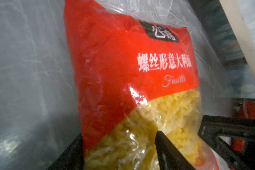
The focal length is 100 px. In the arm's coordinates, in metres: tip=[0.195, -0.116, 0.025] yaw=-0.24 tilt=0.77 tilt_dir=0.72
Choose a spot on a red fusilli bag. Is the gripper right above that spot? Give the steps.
Red fusilli bag: pixel (124, 61)
Going straight down, the gripper lands at: (121, 138)
Gap right in the image ≈ -0.011 m (measured parallel to the ground, though from here the point appears right of the landing spot)
Gap up in the image ≈ 0.059 m
Image right, in the arm's axes = (cos(yaw), sin(yaw)) = (cos(-0.24), sin(-0.24)) = (0.971, -0.238)
Image up, in the arm's axes = (-sin(yaw), cos(yaw)) = (0.238, 0.971)
Move = gap right · image right + gap up · image up = -0.011 · (0.971, -0.238) + 0.059 · (0.238, 0.971) = (0.003, 0.060) m
New position = tip + move = (0.195, -0.116) + (0.003, 0.060) = (0.198, -0.056) m
Length of the move = √(0.003² + 0.060²) = 0.060 m
Lined up (within 0.02 m)? 0.060 ≥ 0.02, so no
